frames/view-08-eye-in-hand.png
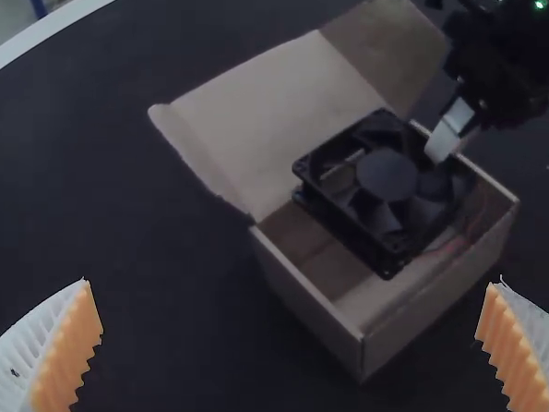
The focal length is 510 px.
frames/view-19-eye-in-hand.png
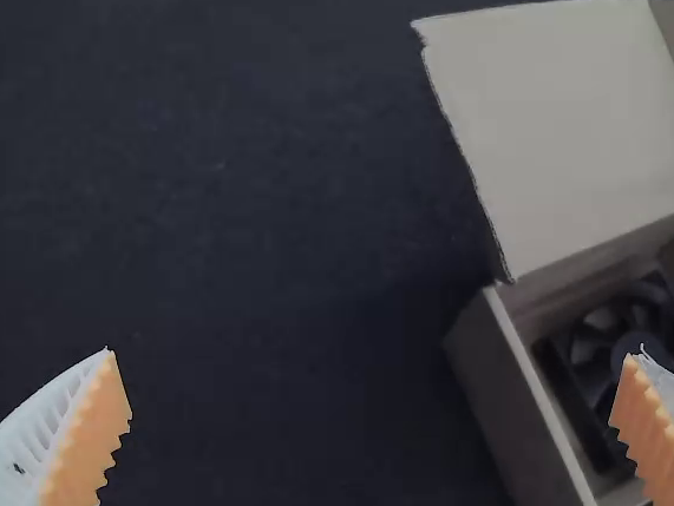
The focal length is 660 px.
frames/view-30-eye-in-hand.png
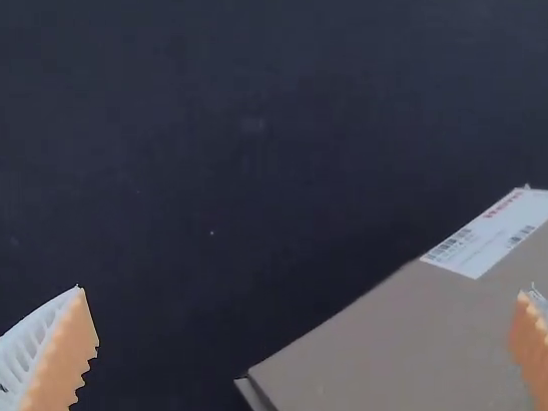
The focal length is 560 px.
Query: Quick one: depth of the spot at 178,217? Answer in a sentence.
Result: It's 34.8 cm away.
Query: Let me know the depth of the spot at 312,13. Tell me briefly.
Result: Around 41.6 cm.
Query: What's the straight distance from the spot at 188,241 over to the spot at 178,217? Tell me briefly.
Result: Somewhere around 1.8 cm.
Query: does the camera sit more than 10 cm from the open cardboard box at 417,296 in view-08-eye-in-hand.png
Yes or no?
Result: Yes
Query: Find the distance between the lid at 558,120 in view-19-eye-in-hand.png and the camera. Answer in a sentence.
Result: The camera is 29.3 cm from the lid at 558,120 in view-19-eye-in-hand.png.
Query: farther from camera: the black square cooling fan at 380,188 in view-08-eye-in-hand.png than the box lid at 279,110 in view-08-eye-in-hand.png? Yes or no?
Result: No
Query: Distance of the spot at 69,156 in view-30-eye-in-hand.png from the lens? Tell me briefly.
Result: 36.2 cm from the camera.
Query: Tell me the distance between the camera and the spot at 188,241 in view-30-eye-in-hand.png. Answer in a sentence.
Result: It's 34.2 cm away.
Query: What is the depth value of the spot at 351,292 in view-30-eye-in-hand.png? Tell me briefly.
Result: Estimated at 33.3 cm.
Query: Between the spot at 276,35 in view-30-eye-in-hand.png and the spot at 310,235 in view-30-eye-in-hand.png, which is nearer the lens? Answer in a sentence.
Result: I'd say the spot at 310,235 in view-30-eye-in-hand.png.
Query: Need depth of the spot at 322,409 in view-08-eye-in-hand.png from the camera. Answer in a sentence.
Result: It's about 37.3 cm away.
